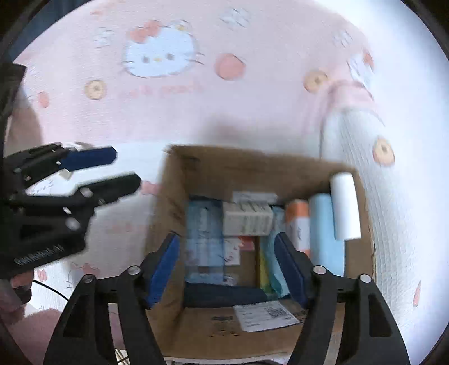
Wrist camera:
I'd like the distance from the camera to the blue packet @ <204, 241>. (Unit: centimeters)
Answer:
Depth: 33.5 centimeters.
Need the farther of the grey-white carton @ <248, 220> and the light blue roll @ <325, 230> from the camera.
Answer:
The grey-white carton lies farther out.
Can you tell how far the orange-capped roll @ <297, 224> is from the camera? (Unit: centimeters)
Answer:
Approximately 29.5 centimeters.
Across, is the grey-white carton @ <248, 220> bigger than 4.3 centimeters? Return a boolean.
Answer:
true
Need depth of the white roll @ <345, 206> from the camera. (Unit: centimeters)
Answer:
I'd estimate 24.1 centimeters.
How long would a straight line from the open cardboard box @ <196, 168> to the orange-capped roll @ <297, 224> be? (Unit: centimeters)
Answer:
About 20.7 centimeters apart.
